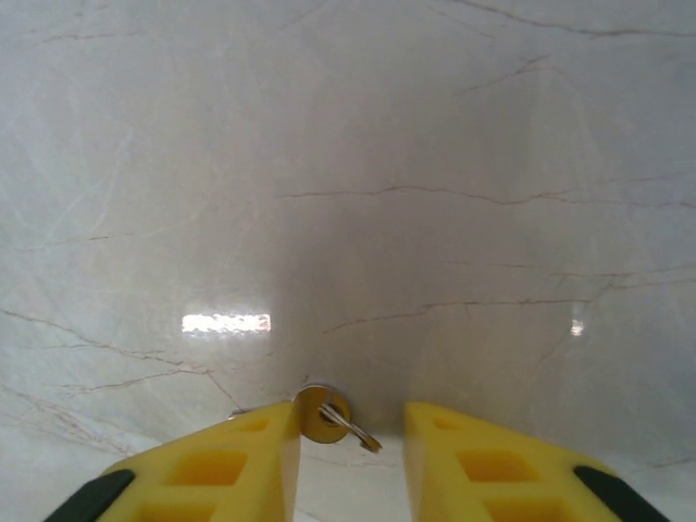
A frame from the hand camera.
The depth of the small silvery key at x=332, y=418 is 9.7 centimeters.
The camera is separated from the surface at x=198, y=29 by 7.4 centimeters.
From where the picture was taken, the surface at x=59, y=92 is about 8.3 centimeters away.
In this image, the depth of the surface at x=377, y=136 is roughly 7.4 centimeters.
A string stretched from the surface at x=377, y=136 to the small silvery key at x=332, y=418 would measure 6.3 centimeters.
